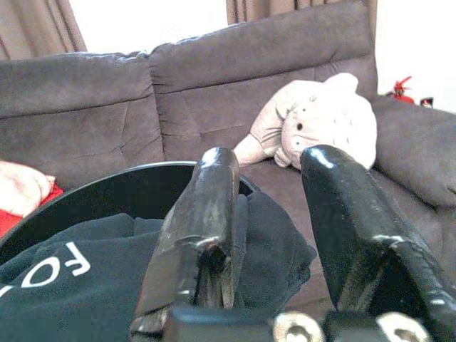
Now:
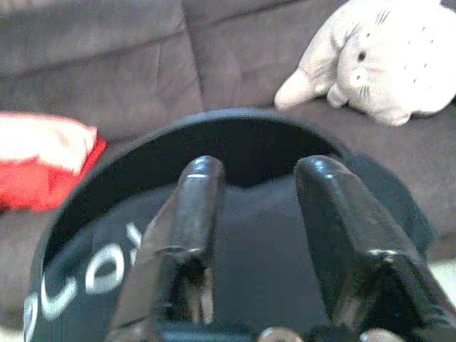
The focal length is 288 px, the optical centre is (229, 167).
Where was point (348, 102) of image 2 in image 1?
[291, 164]
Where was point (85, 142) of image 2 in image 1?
[40, 190]
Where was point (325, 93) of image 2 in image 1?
[272, 155]
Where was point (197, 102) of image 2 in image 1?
[159, 157]
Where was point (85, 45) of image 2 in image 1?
[56, 99]
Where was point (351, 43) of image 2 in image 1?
[291, 115]
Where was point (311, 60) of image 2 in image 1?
[259, 127]
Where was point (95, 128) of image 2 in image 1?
[53, 176]
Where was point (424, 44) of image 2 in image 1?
[346, 121]
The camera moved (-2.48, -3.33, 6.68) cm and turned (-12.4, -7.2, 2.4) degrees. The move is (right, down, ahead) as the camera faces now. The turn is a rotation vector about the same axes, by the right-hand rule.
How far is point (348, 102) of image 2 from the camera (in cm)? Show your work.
Match in image 1: (291, 164)
Lens distortion: small
Corrected for the turn = (291, 164) rotated by (12.4, 7.2, -2.4) degrees = (331, 96)
Shift in x = 331 − 348 = -17 px
Pixels from centre = 331 − 229 = 102 px
Depth = (focal length × move right − pixels from centre × move ahead) ÷ shift = (288 × (-2.48) − 102 × 6.68) ÷ (-17) = (-714.24 − 681.36) ÷ (-17) = -1395.6 ÷ (-17) = 82.1 cm
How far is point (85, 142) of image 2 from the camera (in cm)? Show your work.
Match in image 1: (40, 190)
Lens distortion: small
Corrected for the turn = (40, 190) rotated by (12.4, 7.2, -2.4) degrees = (87, 135)
Shift in y = 135 − 142 = -7 px, too small to triangulate
Depth ≈ 94.9 cm
